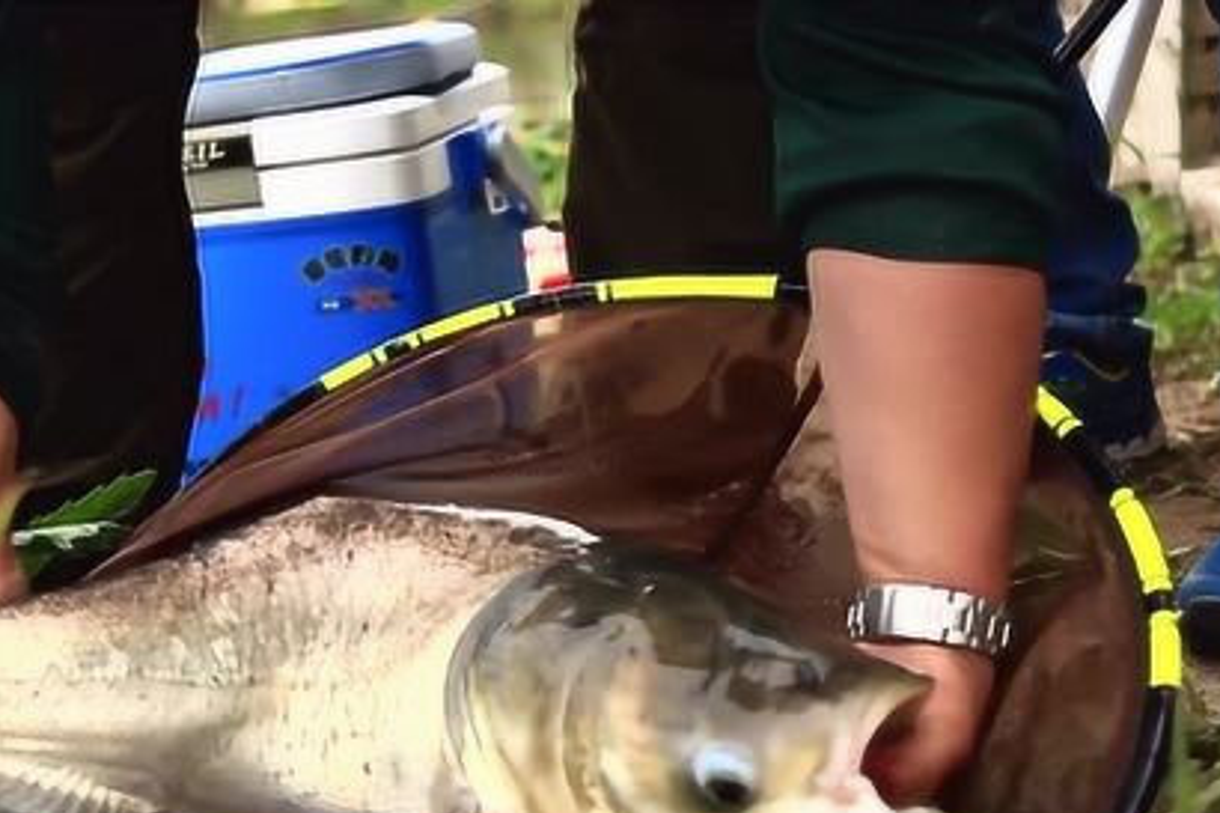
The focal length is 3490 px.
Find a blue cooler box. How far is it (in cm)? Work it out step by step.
Position in the image: (340, 203)
Opposite edges: (185, 477), (471, 31)
Span in the image = √((471 − 185)² + (477 − 31)²) = 530 px
Actual span ≈ 32.7 cm
Distance from the camera = focal length × actual span / span in the image = 3490 × 32.7 / 530 = 215.3 cm
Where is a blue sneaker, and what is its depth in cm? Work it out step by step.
Position in the image: (1108, 400)
Opposite edges: (1048, 352), (1164, 445)
Span in the image = √((1164 − 1048)² + (445 − 352)²) = 149 px
Actual span ≈ 9.0 cm
Distance from the camera = focal length × actual span / span in the image = 3490 × 9.0 / 149 = 210.8 cm
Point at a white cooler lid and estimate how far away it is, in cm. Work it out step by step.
Position in the image: (328, 69)
Opposite edges: (191, 93), (477, 46)
Span in the image = √((477 − 191)² + (93 − 46)²) = 290 px
Actual span ≈ 18.1 cm
Distance from the camera = focal length × actual span / span in the image = 3490 × 18.1 / 290 = 217.8 cm
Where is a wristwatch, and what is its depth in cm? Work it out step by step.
Position in the image: (929, 617)
Opposite edges: (846, 609), (1013, 626)
Span in the image = √((1013 − 846)² + (626 − 609)²) = 168 px
Actual span ≈ 7.1 cm
Distance from the camera = focal length × actual span / span in the image = 3490 × 7.1 / 168 = 147.5 cm
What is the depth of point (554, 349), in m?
1.676
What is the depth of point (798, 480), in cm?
165.8
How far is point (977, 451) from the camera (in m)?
1.469
